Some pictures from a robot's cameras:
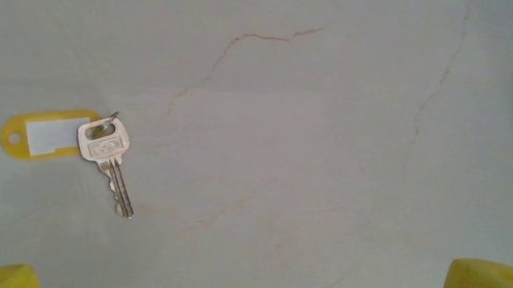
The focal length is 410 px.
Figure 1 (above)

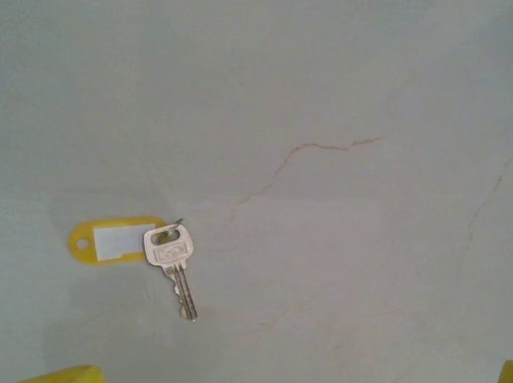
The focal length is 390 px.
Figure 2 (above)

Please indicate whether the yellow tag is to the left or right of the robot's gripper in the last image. left
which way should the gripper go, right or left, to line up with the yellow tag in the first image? left
